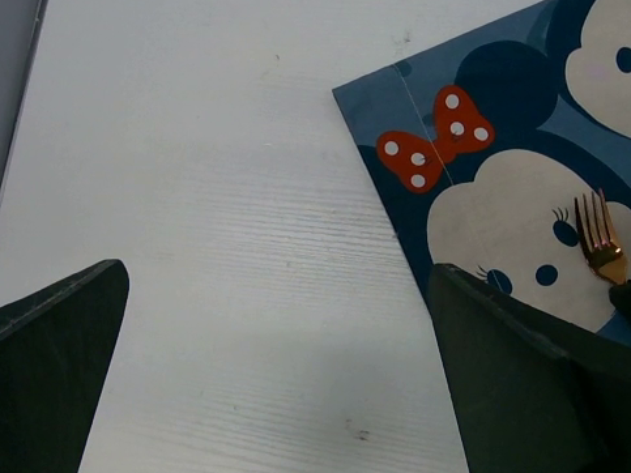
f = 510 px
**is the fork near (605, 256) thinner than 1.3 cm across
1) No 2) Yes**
1

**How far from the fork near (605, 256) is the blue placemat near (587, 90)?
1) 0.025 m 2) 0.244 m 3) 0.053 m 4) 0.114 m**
4

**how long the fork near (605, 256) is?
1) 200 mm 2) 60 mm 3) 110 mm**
2

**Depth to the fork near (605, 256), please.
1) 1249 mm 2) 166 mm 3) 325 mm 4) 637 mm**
3

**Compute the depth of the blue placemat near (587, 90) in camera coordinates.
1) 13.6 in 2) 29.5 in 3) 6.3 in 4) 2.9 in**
1

